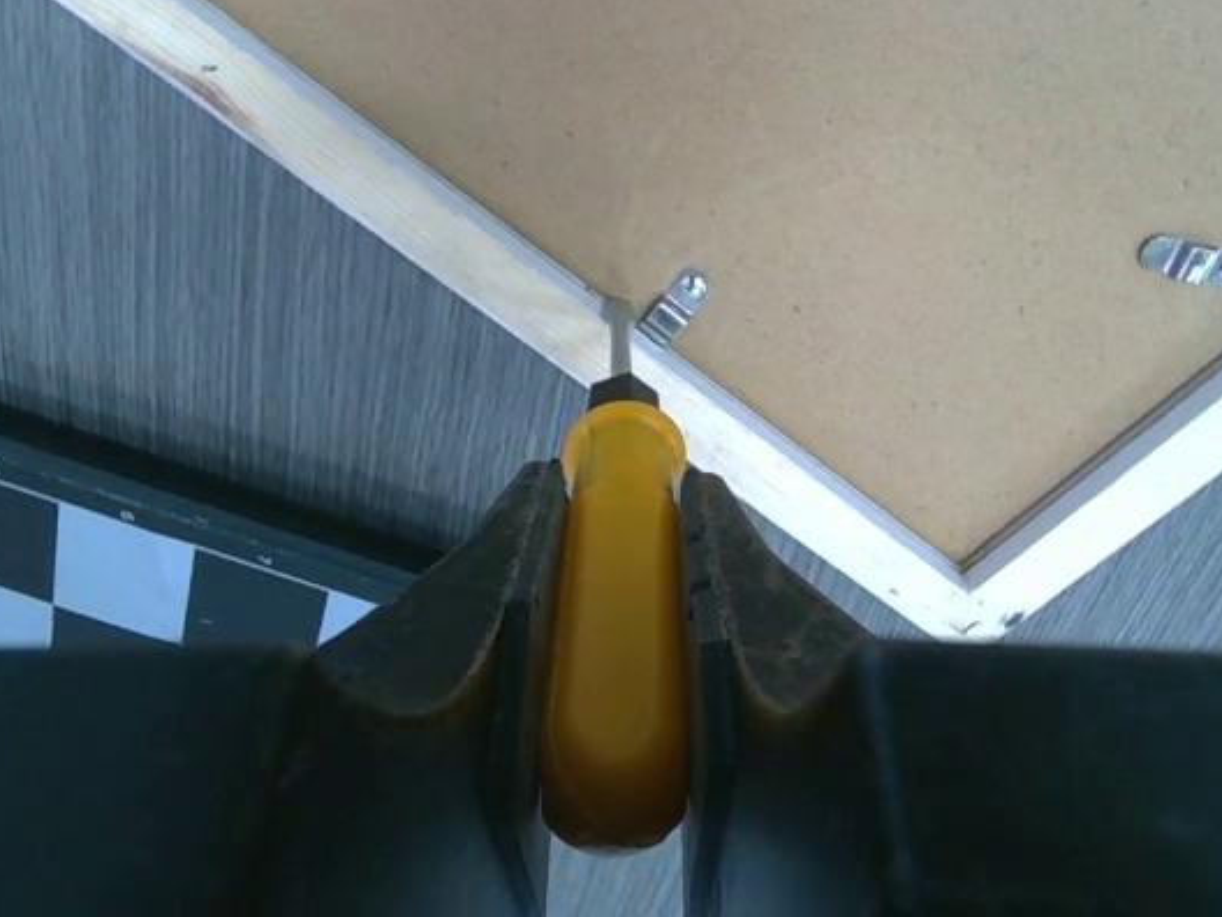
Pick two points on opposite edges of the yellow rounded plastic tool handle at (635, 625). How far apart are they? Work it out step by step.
Physical span ≈ 1.1 cm
Endpoints: (554, 625), (683, 625)
Span in pixels = 683 − 554 = 129 px
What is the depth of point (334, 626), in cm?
25.8
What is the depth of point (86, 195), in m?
0.231
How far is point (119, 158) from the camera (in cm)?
22.6
